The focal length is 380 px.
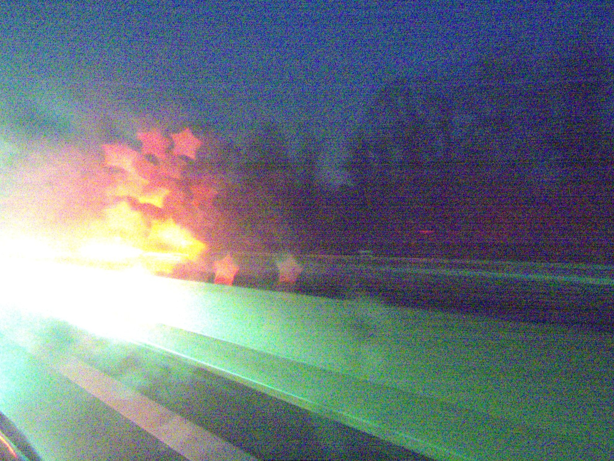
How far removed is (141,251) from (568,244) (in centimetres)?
3228

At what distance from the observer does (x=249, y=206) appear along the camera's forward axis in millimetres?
53190

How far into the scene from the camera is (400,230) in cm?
4242

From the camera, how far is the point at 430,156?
213ft

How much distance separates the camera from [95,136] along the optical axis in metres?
1.64

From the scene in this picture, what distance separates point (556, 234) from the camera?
1326 inches

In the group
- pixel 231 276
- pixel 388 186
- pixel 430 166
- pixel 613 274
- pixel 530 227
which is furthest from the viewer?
pixel 430 166

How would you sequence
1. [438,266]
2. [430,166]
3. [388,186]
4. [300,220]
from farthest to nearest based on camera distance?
[430,166]
[300,220]
[388,186]
[438,266]

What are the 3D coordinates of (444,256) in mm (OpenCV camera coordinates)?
(13061, 2389, 36410)

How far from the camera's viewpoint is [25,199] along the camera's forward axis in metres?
4.14

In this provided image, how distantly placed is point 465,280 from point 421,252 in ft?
59.9

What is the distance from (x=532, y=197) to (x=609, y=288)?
35.2m

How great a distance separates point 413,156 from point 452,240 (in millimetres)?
24112

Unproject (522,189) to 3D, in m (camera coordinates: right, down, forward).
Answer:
(27.44, -5.07, 49.13)

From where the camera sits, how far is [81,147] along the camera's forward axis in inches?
61.5

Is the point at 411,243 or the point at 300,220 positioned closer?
the point at 411,243

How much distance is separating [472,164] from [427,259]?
13.0 metres

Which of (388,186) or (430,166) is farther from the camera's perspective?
(430,166)

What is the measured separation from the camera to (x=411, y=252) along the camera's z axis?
38644 millimetres

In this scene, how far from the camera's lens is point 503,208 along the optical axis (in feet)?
159

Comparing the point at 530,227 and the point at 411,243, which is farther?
the point at 411,243

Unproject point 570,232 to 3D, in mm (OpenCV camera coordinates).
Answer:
(22909, 215, 33523)

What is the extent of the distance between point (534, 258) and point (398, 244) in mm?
14312
